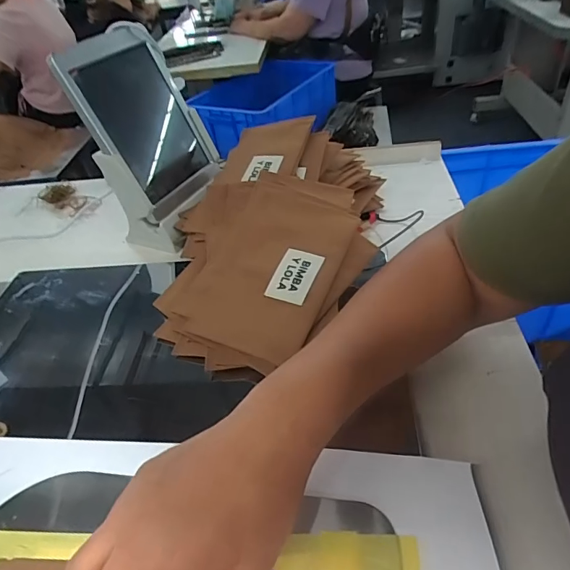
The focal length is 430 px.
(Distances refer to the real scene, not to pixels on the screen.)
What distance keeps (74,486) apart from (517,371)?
1.213ft

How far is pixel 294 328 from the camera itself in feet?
1.282

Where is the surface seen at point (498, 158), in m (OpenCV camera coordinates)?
(0.376, -0.224, 0.764)

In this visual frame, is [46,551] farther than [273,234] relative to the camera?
No

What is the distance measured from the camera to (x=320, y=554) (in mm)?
271

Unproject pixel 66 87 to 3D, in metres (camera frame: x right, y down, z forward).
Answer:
(-0.242, -0.218, 0.478)

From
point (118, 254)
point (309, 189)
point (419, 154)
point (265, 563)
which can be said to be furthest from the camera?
point (419, 154)

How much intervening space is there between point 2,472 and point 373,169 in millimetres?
581

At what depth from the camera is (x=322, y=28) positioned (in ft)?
5.762

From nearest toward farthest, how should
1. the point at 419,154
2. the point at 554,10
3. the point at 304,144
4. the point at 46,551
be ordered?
the point at 46,551 < the point at 304,144 < the point at 419,154 < the point at 554,10

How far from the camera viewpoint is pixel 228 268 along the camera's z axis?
0.440 metres

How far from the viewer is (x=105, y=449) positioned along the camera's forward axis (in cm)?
34.7

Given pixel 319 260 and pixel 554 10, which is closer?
pixel 319 260

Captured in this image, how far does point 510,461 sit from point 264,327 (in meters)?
0.219

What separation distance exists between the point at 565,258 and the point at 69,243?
1.962 ft

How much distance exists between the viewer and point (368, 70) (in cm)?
198.9

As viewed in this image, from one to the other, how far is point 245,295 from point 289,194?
0.417 ft

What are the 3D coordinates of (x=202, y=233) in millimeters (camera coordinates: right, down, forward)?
(-95, -60, 500)

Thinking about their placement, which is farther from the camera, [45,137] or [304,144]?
[45,137]

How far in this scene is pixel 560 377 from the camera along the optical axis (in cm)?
24.9

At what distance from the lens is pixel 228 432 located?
0.229 meters

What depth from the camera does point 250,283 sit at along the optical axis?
0.428 meters

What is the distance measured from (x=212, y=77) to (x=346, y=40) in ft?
2.000
